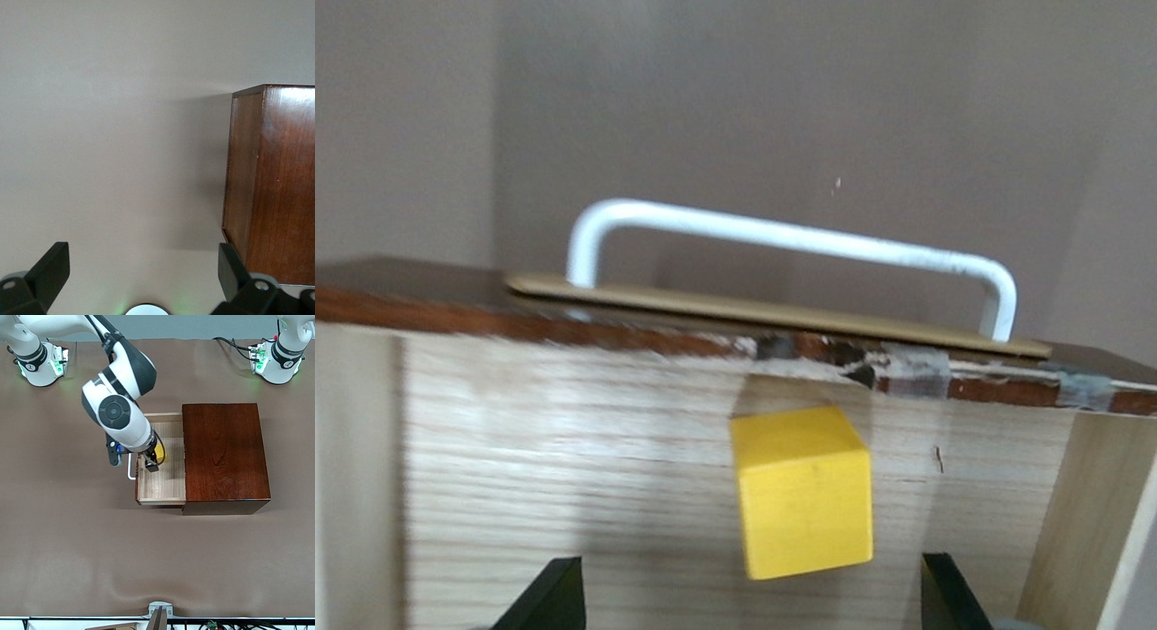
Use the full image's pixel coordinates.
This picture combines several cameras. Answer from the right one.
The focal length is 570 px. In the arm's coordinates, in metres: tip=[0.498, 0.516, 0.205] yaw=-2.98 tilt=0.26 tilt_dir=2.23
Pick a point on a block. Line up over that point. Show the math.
Block: pixel (803, 491)
Spot straight below the gripper: (747, 497)
Error right in the image ≈ 0.020 m
Error up in the image ≈ 0.001 m
Image right, in the arm's axes = (cos(yaw), sin(yaw)) = (cos(-2.98), sin(-2.98)) = (-0.987, -0.161)
Image up, in the arm's axes = (-sin(yaw), cos(yaw)) = (0.161, -0.987)
Move = error right × image right + error up × image up = 0.020 × (-0.987, -0.161) + 0.001 × (0.161, -0.987) = (-0.020, -0.004) m
New position = tip + move = (0.498, 0.516) + (-0.020, -0.004) = (0.478, 0.512) m
Length of the move = √((-0.020)² + (-0.004)²) = 0.02040 m
Lined up to begin with (within 0.02 m)? 0.02040 ≥ 0.02, so no
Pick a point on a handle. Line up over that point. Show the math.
Handle: pixel (788, 243)
Spot straight below the gripper: (747, 497)
Error right in the image ≈ 0.019 m
Error up in the image ≈ 0.082 m
Image right, in the arm's axes = (cos(yaw), sin(yaw)) = (cos(-2.98), sin(-2.98)) = (-0.987, -0.161)
Image up, in the arm's axes = (-sin(yaw), cos(yaw)) = (0.161, -0.987)
Move = error right × image right + error up × image up = 0.019 × (-0.987, -0.161) + 0.082 × (0.161, -0.987) = (-0.006, -0.084) m
New position = tip + move = (0.498, 0.516) + (-0.006, -0.084) = (0.492, 0.432) m
Length of the move = √((-0.006)² + (-0.084)²) = 0.084 m
Lined up to begin with (within 0.02 m)? 0.084 ≥ 0.02, so no
